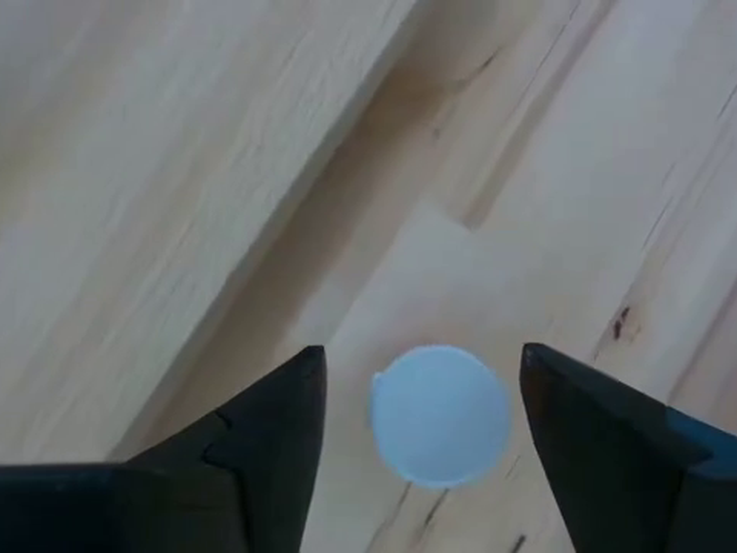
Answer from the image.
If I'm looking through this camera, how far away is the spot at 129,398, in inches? 4.5 in.
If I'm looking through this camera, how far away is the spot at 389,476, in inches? 6.0 in.
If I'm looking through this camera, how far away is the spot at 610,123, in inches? 6.2 in.
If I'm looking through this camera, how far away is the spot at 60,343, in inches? 4.6 in.
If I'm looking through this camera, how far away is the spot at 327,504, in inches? 6.0 in.
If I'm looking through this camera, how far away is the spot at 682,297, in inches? 5.9 in.
